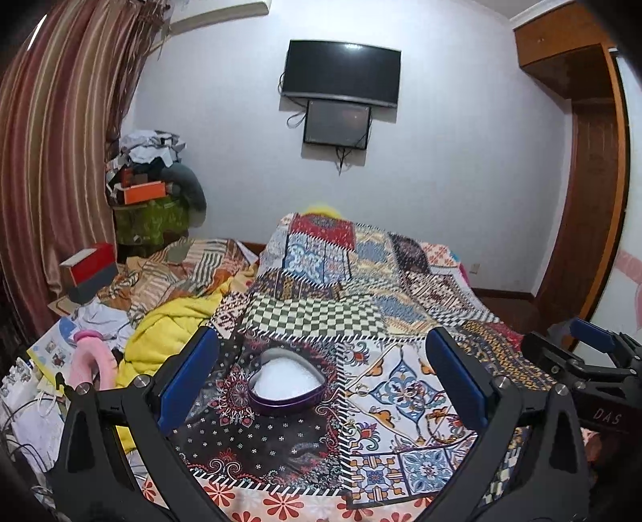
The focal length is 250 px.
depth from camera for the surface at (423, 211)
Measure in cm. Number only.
159.3
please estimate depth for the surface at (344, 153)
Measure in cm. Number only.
148.3
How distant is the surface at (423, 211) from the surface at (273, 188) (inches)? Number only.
41.2
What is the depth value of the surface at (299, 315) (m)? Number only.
0.445
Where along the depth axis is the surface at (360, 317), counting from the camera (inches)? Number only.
17.4
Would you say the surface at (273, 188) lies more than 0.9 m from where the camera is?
yep
